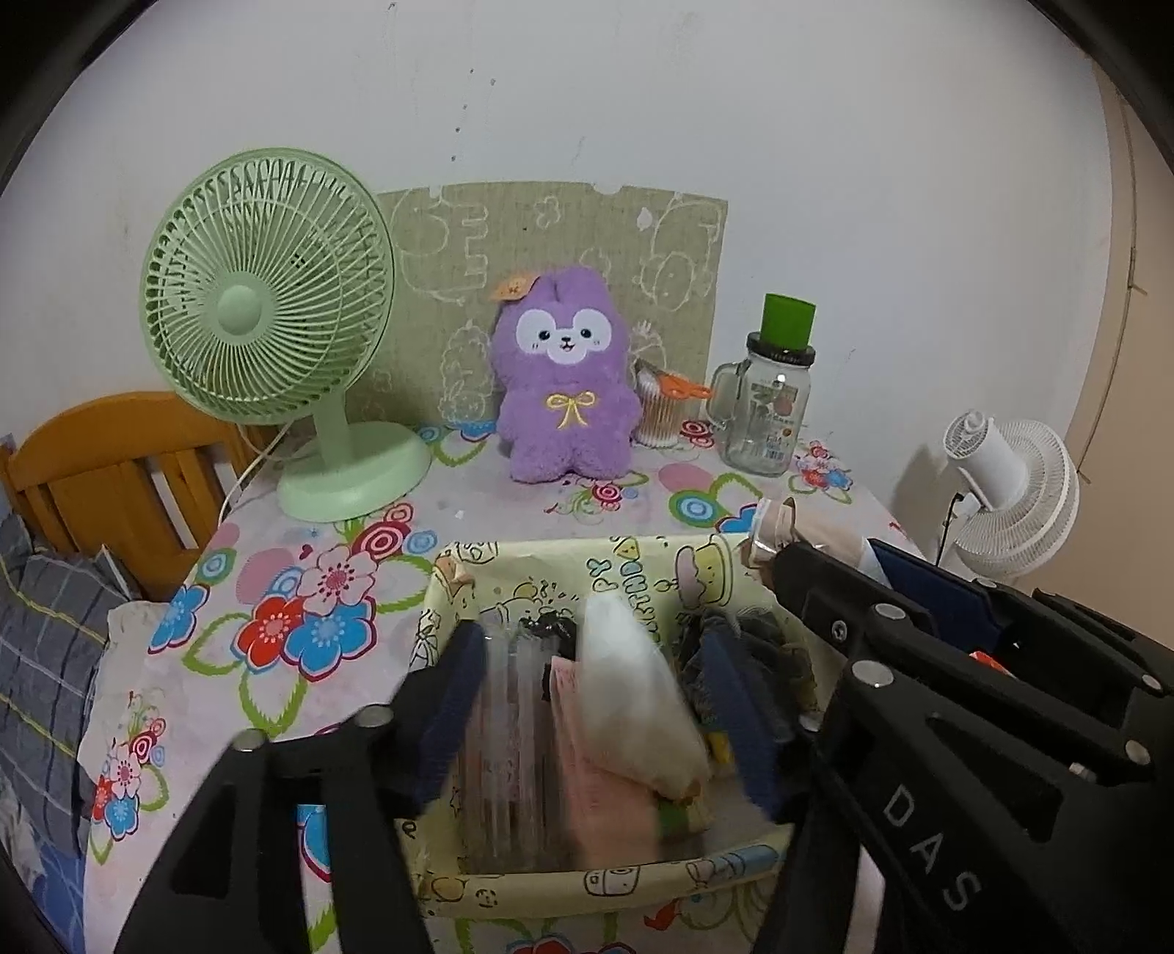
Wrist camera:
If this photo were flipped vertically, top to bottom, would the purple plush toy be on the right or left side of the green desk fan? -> right
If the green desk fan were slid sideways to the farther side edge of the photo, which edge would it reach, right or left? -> right
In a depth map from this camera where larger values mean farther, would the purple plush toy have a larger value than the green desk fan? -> yes
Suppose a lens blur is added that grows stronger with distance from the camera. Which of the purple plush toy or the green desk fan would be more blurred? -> the purple plush toy
